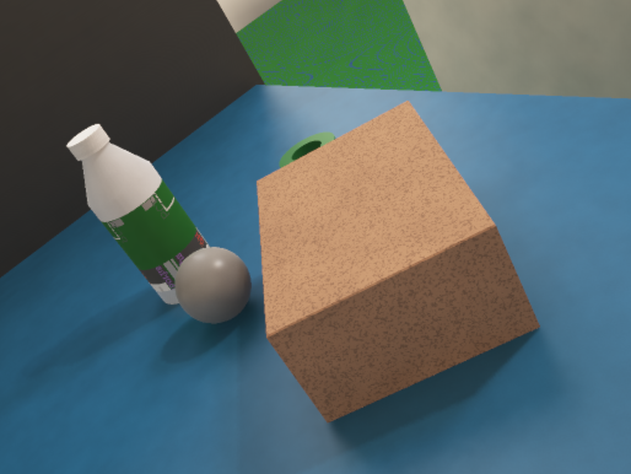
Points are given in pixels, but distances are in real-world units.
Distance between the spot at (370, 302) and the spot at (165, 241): 25.7 centimetres
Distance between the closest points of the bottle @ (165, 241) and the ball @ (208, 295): 3.4 centimetres
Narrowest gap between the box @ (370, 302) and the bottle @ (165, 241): 8.3 centimetres
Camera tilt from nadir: 63°
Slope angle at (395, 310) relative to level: 90°
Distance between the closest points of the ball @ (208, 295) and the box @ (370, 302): 3.4 centimetres
